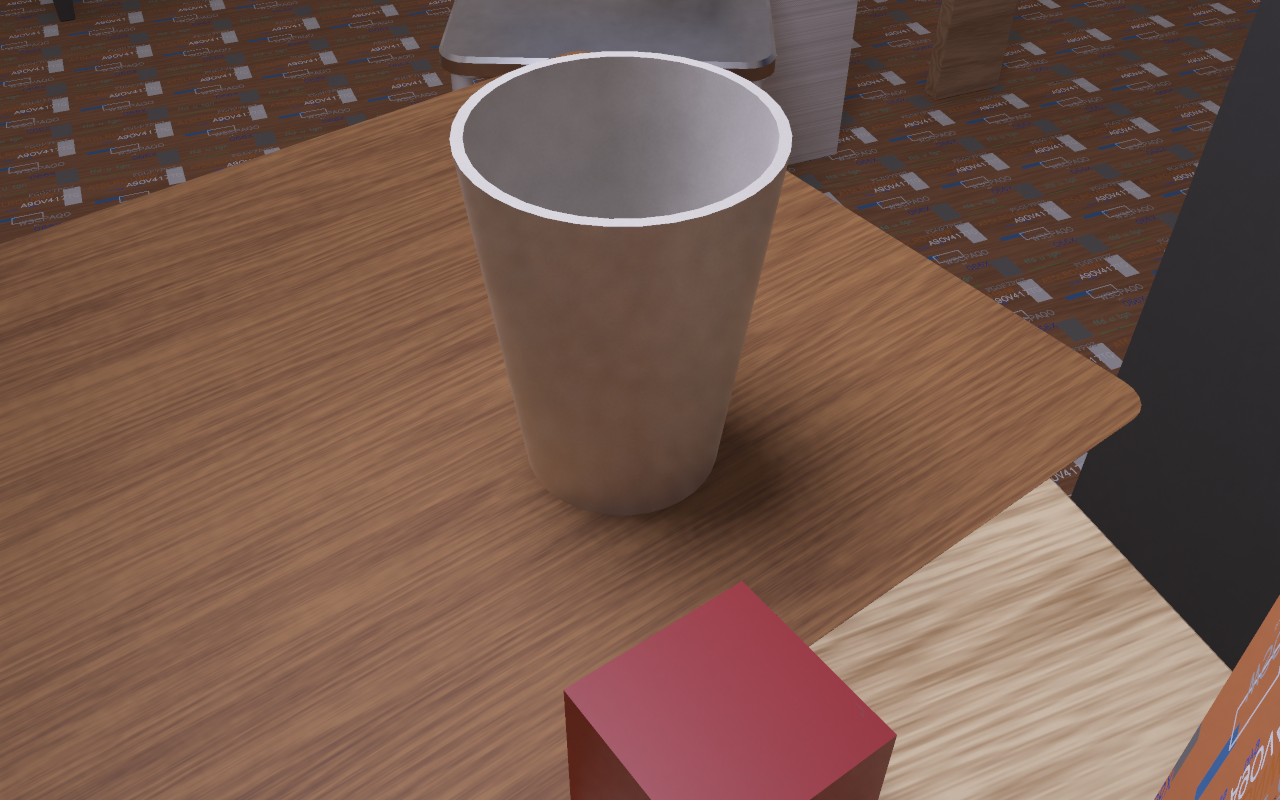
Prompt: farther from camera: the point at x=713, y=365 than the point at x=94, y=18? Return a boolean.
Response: false

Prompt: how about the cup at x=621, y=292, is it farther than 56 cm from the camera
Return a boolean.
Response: false

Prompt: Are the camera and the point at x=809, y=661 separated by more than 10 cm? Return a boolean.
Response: true

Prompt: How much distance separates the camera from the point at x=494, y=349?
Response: ~38.3 cm

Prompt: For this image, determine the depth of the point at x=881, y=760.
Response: ~23.0 cm

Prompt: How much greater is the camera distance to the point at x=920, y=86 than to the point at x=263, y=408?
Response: ~204.0 cm

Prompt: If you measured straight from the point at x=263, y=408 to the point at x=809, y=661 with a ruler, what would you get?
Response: ~20.1 cm

